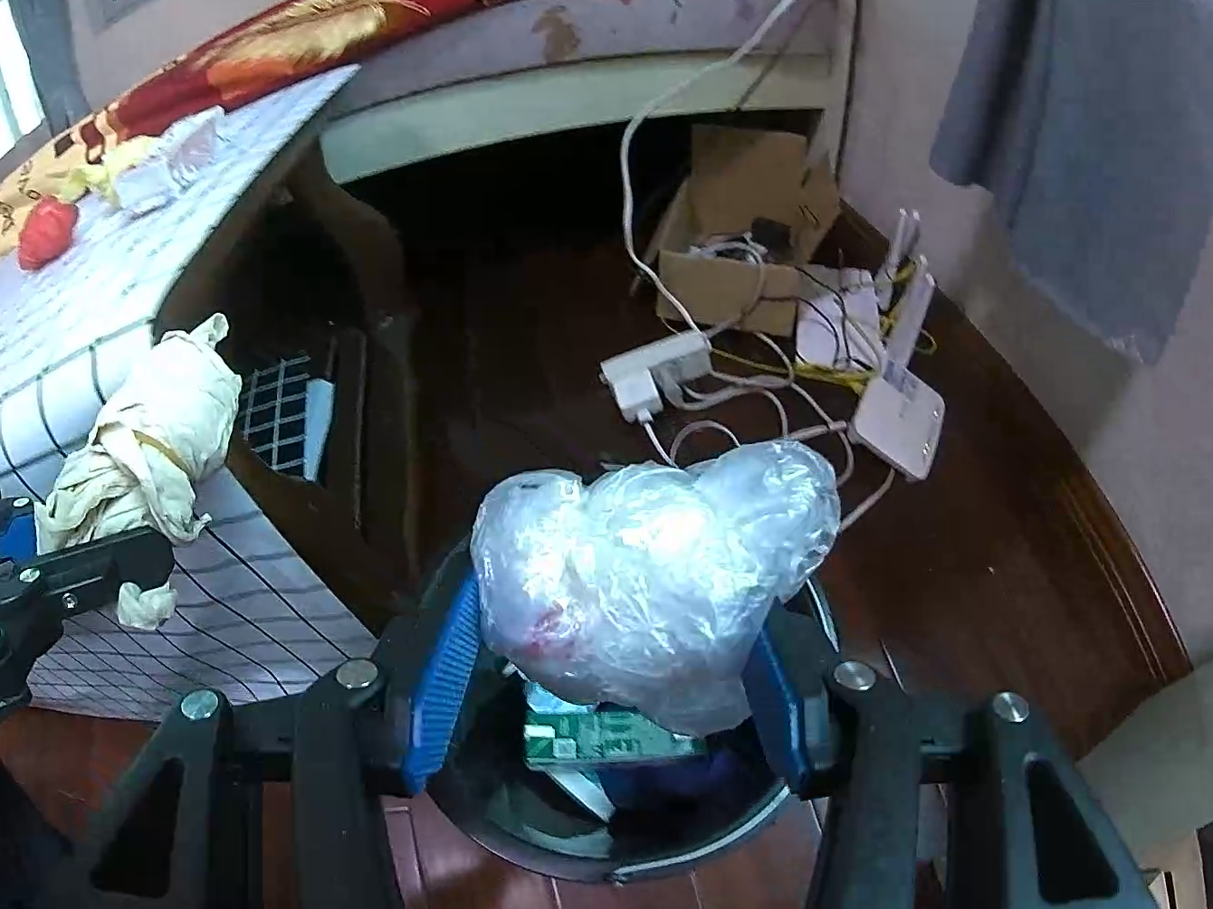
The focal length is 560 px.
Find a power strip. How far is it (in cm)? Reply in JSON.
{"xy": [655, 371], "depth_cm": 67.2}
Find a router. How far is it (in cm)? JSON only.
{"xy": [900, 416], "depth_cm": 60.4}
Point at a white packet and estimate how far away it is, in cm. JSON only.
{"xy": [171, 163], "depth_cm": 25.6}
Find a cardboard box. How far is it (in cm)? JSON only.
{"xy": [741, 226], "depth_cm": 89.9}
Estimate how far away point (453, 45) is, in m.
0.565
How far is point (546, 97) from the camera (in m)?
0.659
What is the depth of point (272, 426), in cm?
61.1
